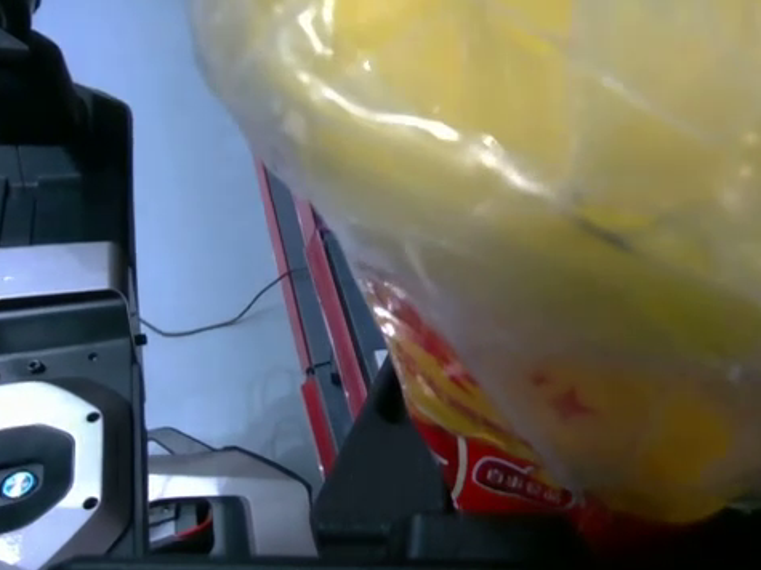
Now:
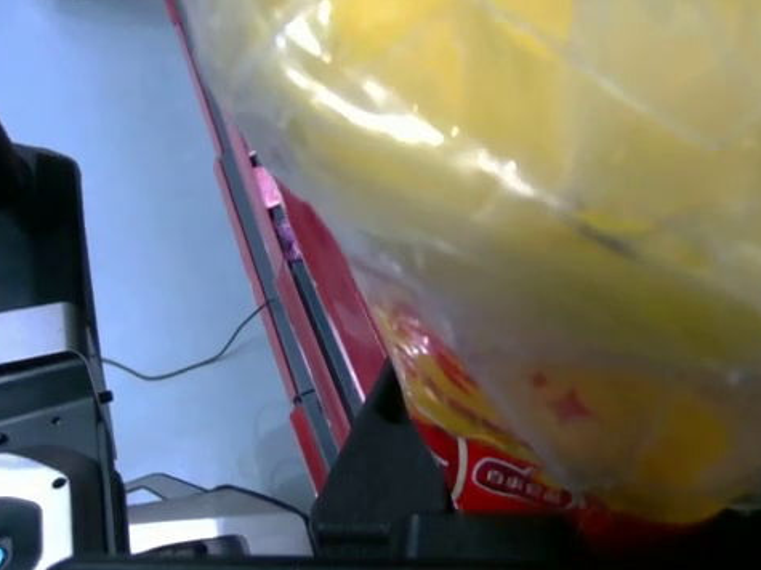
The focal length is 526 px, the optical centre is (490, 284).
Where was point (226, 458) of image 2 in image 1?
[235, 420]
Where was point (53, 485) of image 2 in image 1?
[87, 419]
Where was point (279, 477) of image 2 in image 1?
[286, 444]
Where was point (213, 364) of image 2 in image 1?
[231, 326]
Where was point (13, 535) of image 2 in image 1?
[45, 463]
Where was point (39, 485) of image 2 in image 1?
[73, 417]
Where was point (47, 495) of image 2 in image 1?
[80, 427]
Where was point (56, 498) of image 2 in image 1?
[89, 432]
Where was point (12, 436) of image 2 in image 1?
[49, 366]
